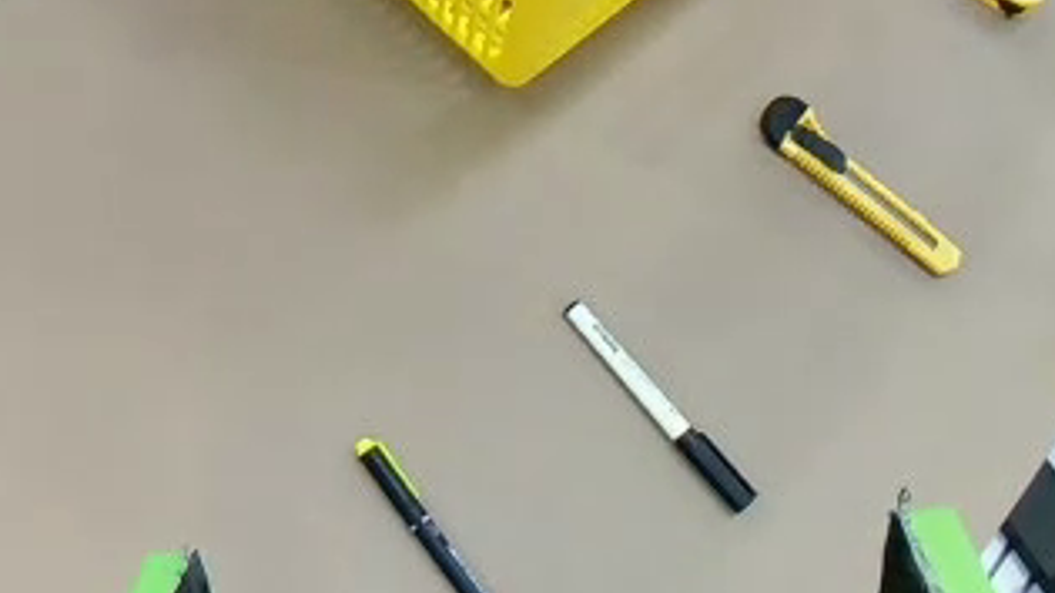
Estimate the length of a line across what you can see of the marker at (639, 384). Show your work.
Real size: about 13.5 cm
Edge pixels: (570, 306), (746, 504)
Size in the image = sqrt((746 - 570)^2 + (504 - 306)^2) = 265 px
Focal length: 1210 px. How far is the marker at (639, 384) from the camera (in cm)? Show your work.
Depth = focal length * real size / size in the image = 1210 * 13.5 / 265 = 61.6 cm
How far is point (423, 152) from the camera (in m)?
0.650
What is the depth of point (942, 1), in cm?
77.3
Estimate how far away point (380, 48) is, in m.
0.674
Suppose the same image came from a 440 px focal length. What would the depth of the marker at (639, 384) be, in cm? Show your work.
Depth = focal length * real size / size in the image = 440 * 13.5 / 265 = 22.4 cm
